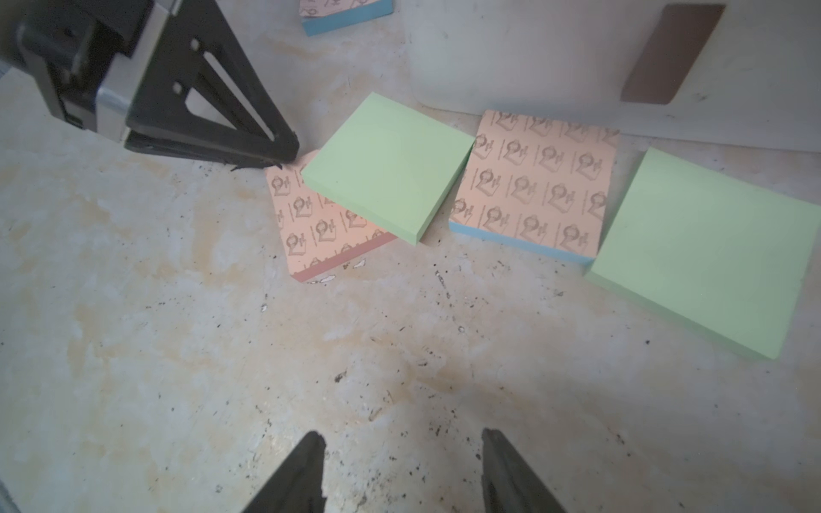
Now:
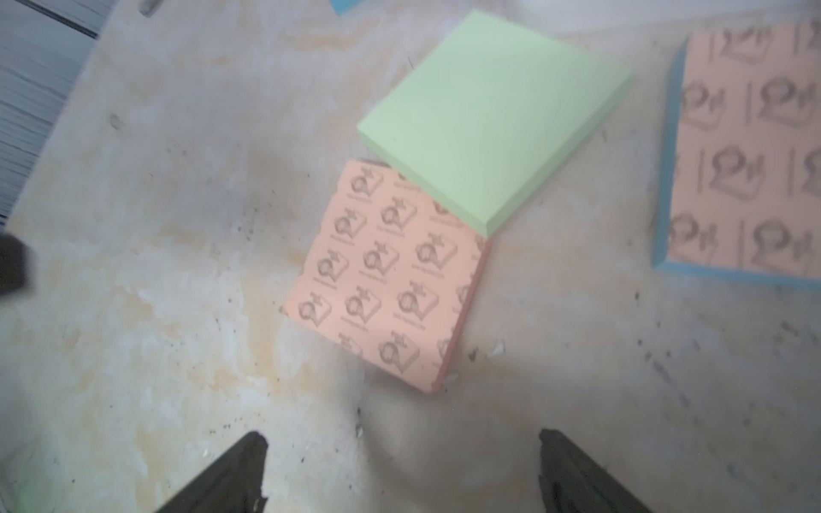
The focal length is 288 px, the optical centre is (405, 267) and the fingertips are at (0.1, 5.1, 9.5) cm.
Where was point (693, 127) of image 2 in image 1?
[476, 156]
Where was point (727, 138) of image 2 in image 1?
[488, 165]
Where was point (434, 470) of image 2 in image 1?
[307, 331]
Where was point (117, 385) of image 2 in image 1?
[63, 270]
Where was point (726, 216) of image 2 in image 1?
[478, 202]
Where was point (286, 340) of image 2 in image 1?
[222, 248]
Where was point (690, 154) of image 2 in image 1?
[471, 170]
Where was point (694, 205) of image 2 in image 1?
[467, 195]
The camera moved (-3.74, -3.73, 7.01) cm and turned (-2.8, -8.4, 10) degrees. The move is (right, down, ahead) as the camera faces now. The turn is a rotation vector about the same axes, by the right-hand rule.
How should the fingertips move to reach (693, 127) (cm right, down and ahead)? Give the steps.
Same point in image 1: (476, 156)
Lens distortion: small
Without the rotation = (476, 156) rotated by (2.8, 8.4, -10) degrees = (501, 119)
Disparity in x = 501 − 693 = -192 px
Pixels from centre = 501 − 405 = 96 px
Depth = (focal length × move right − pixels from centre × move ahead) ÷ disparity = (288 × (-3.74) − 96 × 7.01) ÷ (-192) = (-1077.12 − 672.96) ÷ (-192) = -1750.08 ÷ (-192) = 9.1 cm
Right of the camera ≈ 9.1 cm
Down from the camera ≈ -4.2 cm
From the fingertips = (right, down, depth) − fingertips = (9.1, -4.2, 9.1) − (0.1, 5.1, 9.5) = (9.0, -9.3, -0.4) cm
Between the fingers? no
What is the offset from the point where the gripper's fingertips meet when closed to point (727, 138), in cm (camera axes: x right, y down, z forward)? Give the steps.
Same point in image 1: (488, 165)
Lens distortion: small
Without the rotation = (488, 165) rotated by (2.8, 8.4, -10) degrees = (516, 125)
Disparity in x = 516 − 727 = -211 px
Pixels from centre = 516 − 405 = 111 px
Depth = (focal length × move right − pixels from centre × move ahead) ÷ disparity = (288 × (-3.74) − 111 × 7.01) ÷ (-211) = (-1077.12 − 778.11) ÷ (-211) = -1855.23 ÷ (-211) = 8.8 cm
Right of the camera ≈ 9.9 cm
Down from the camera ≈ -3.7 cm
From the fingertips = (right, down, depth) − fingertips = (9.9, -3.7, 8.8) − (0.1, 5.1, 9.5) = (9.8, -8.8, -0.7) cm
Between the fingers? no
